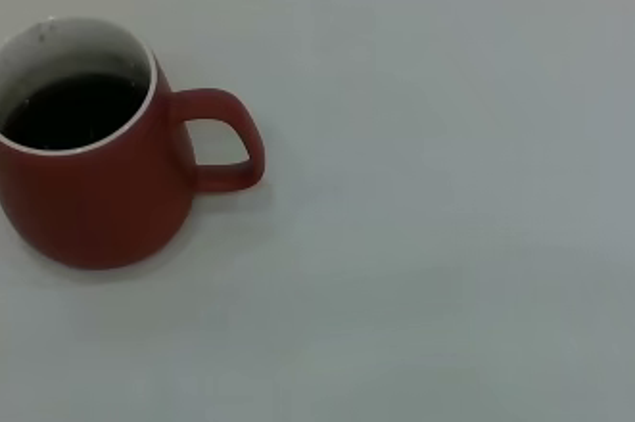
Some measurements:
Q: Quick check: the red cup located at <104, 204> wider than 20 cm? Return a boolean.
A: False
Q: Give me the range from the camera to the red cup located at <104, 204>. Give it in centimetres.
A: Roughly 51.2 cm.
